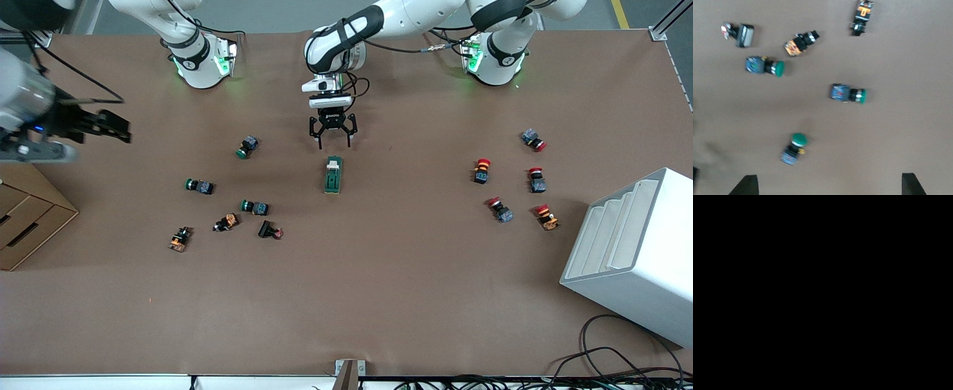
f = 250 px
[INFO] depth to pixel (904, 146) (centimetres): 62
[INFO] pixel (776, 161) depth value (centimetres): 66
[INFO] line length pixel (904, 146) to pixel (711, 46) (centimetres): 52
[INFO] pixel (804, 163) depth estimate (centimetres): 65
[INFO] estimated 3D distance, pixel (776, 161) to pixel (804, 163) (centimetres): 7
